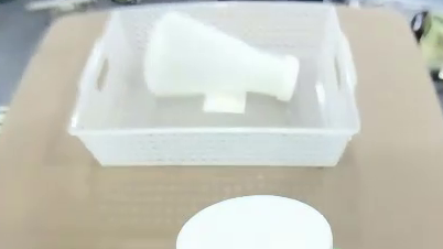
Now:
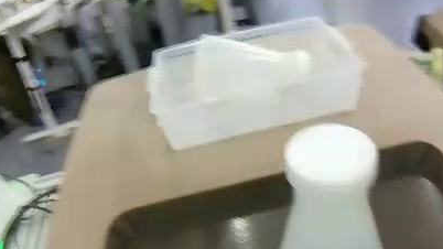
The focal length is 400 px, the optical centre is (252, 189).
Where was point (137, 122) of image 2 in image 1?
hidden
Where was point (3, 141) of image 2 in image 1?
[9, 4]
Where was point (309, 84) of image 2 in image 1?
[277, 137]
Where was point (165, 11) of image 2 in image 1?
out of view
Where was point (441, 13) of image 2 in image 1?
out of view
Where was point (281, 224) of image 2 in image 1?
out of view
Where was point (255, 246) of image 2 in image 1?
out of view
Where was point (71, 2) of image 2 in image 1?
out of view
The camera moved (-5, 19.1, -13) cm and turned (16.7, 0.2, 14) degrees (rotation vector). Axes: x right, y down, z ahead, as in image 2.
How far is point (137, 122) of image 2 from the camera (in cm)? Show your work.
In image 1: hidden, so can't triangulate
Depth by eye ≈ 62.4 cm
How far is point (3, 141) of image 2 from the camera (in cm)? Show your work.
In image 1: (9, 4)
Lens distortion: too large to triangulate
Depth by eye ≈ 251.6 cm
